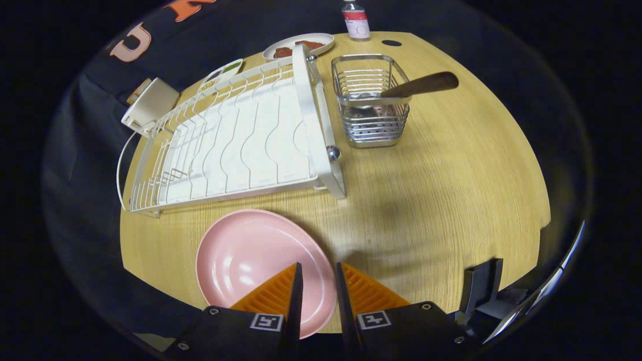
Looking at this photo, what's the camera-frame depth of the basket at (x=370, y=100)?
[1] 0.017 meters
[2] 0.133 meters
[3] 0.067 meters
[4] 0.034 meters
[2] 0.133 meters
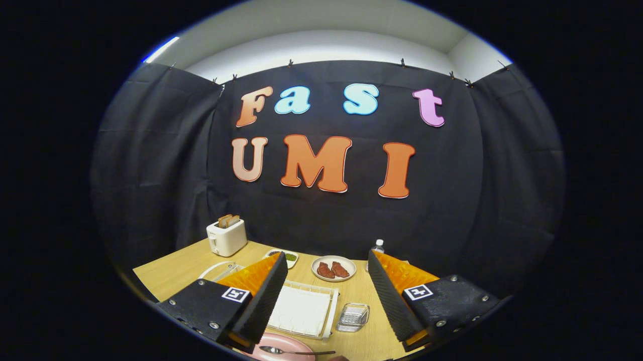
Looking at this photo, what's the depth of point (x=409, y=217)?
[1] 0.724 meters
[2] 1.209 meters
[1] 0.724 meters
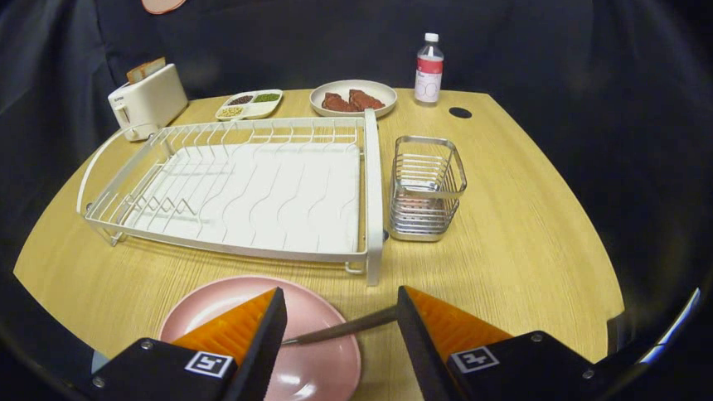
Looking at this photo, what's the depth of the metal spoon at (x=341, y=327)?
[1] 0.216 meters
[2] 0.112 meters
[1] 0.216 meters
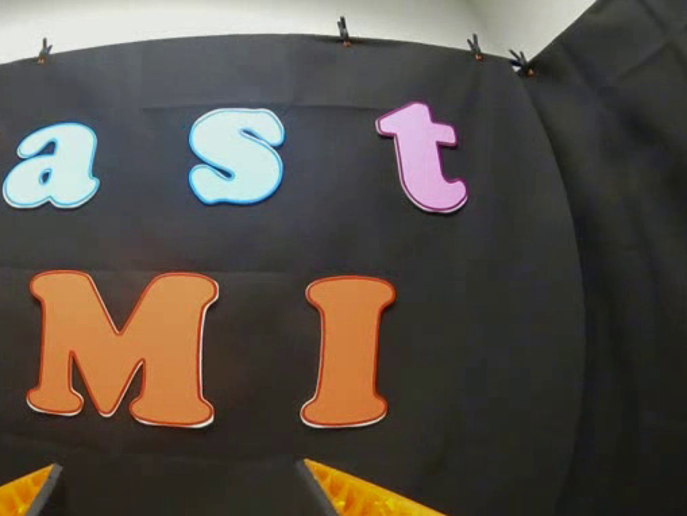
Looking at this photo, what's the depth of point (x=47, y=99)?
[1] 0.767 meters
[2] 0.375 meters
[1] 0.767 meters
